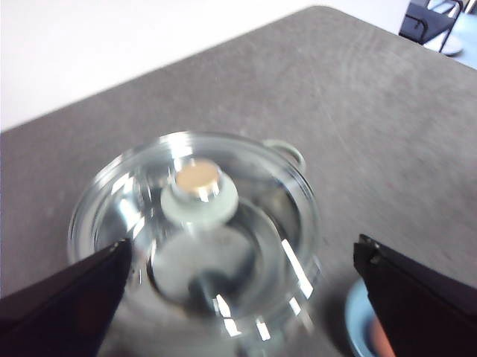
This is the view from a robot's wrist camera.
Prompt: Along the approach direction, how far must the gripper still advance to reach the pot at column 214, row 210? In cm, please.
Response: Still 15.2 centimetres.

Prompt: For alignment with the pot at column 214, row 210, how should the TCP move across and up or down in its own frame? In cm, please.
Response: Move the gripper 2.6 centimetres left and 5.7 centimetres down.

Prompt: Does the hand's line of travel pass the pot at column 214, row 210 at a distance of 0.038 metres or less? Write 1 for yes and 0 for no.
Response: 0

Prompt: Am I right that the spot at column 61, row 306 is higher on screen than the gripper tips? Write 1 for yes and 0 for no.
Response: 0.

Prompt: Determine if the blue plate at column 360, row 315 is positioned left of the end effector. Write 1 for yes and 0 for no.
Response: 0

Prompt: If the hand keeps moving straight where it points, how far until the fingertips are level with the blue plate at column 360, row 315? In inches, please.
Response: 7.5 inches ahead.

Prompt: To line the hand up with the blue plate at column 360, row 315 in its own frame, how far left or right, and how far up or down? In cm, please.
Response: You'd move 13.1 centimetres right and 20.9 centimetres down.

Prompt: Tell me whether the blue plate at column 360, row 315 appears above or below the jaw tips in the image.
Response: In the image, the blue plate at column 360, row 315 is below the jaw tips.

